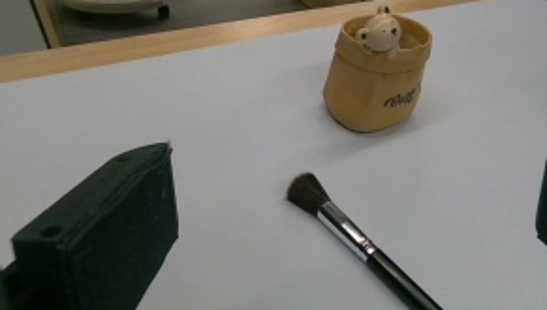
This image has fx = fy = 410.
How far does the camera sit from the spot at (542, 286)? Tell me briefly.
Roughly 9.3 inches from the viewpoint.

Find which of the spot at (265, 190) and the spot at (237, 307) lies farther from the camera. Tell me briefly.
I'd go with the spot at (265, 190).

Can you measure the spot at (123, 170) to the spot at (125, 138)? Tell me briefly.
About 10.7 inches, straight-line.

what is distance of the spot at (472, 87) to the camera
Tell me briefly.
That's 15.9 inches.

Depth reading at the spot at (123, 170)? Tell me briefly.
The spot at (123, 170) sits about 3.2 inches away.

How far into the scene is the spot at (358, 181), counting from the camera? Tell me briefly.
The spot at (358, 181) sits about 11.9 inches away.

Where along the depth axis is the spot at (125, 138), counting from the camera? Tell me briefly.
Estimated at 13.3 inches.

